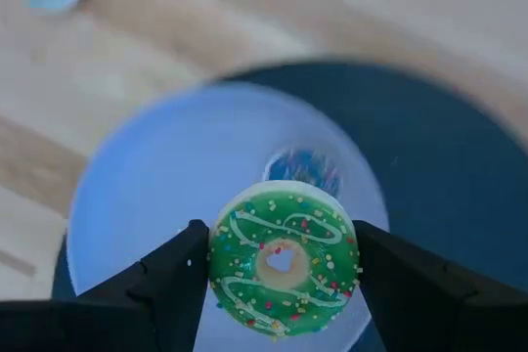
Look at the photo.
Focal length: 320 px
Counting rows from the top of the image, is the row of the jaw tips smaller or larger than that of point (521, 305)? smaller
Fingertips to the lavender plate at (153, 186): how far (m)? 0.123
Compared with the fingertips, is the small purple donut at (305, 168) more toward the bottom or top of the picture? top
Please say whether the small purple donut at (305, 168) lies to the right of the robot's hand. yep
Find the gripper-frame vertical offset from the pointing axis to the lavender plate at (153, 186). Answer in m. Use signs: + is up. -0.023
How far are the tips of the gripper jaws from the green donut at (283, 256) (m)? 0.023
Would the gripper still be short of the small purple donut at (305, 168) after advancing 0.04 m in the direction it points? yep
